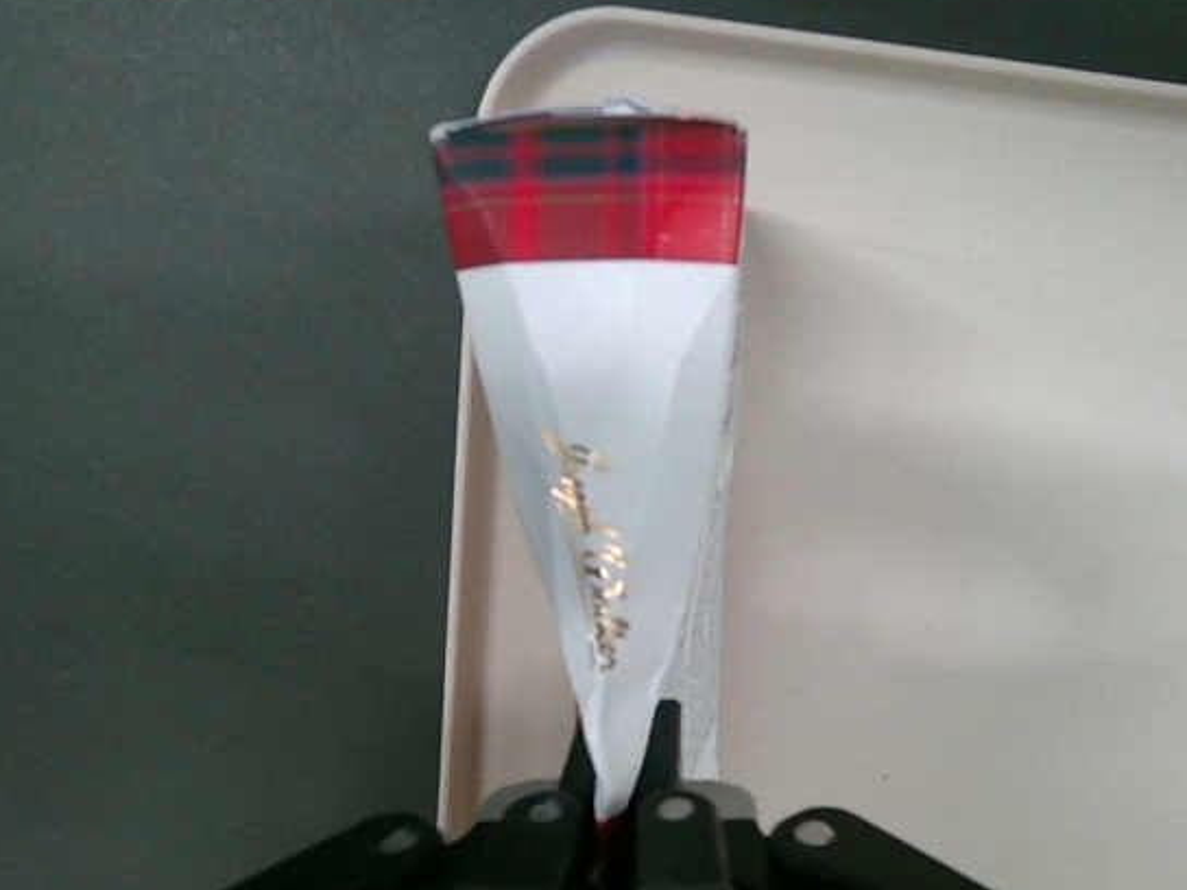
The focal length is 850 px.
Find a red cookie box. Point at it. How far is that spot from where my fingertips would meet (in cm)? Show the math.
Where the fingertips would meet: at (624, 738), depth: about 16.3 cm
Red cookie box: at (594, 371), depth: about 12.2 cm
Ahead = object depth - fingertip depth = 12.2 - 16.3 = -4.1 cm
Right of the fingertips: about -0.1 cm
Down from the fingertips: about -6.6 cm
Total distance = sqrt(ahead^2 + right^2 + down^2) = sqrt((-4.1)^2 + (-0.1)^2 + (-6.6)^2) = 7.8 cm
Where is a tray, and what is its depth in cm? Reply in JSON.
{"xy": [1030, 478], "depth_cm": 24.4}
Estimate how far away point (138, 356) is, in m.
0.221
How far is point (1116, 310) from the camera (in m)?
0.235
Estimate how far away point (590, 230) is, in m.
0.121
